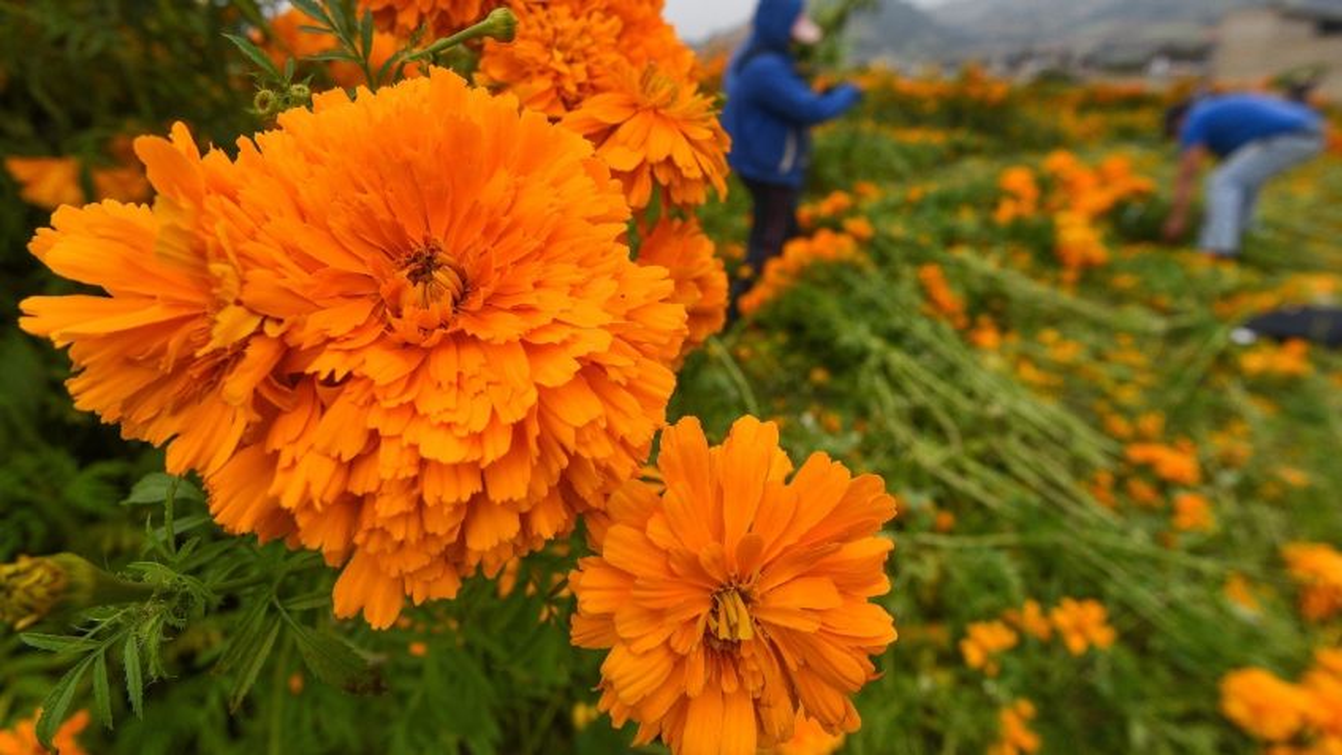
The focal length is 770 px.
| the gray trousers at column 1249, row 184 depth | 4.0m |
| range the blue t-shirt at column 1243, row 122 to the gray trousers at column 1249, row 184 | 0.4m |
| the blue t-shirt at column 1243, row 122 len | 0.7m |
| depth of the blue t-shirt at column 1243, row 122 | 4.1m |
